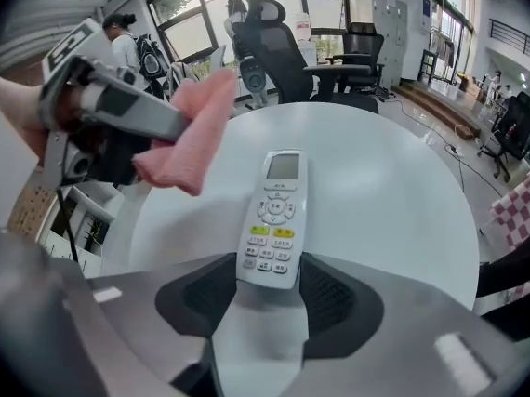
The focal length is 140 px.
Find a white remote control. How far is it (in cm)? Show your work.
Position in the image: (272, 237)
Edges: (248, 211), (305, 223)
Size in pixels = sqrt((305 - 248)^2 + (223 - 211)^2) = 58 px
Real size ≈ 4.6 cm
Depth = focal length * real size / size in pixels = 140 * 4.6 / 58 = 11.1 cm
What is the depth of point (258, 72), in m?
1.423
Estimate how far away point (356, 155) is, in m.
0.164
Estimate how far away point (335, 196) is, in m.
0.137
